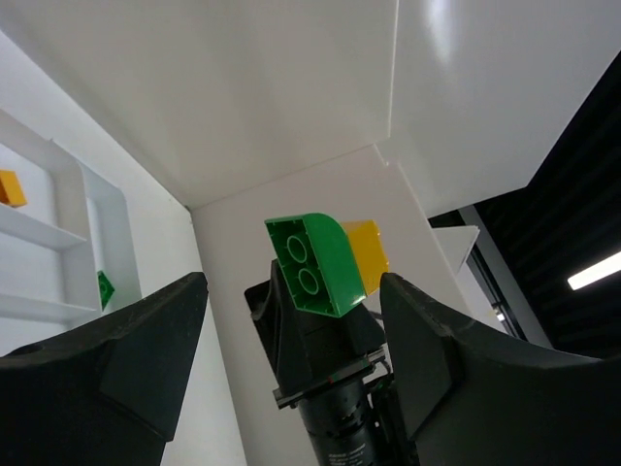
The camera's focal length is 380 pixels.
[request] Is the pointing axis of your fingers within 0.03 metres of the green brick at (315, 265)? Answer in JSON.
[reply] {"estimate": true}
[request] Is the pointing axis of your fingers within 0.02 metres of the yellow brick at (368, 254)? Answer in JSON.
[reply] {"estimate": false}
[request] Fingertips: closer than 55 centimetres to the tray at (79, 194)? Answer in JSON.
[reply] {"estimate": true}
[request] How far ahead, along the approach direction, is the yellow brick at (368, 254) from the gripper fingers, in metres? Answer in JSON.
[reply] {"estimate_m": 0.02}
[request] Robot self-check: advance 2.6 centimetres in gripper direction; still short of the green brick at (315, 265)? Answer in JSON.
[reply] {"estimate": false}
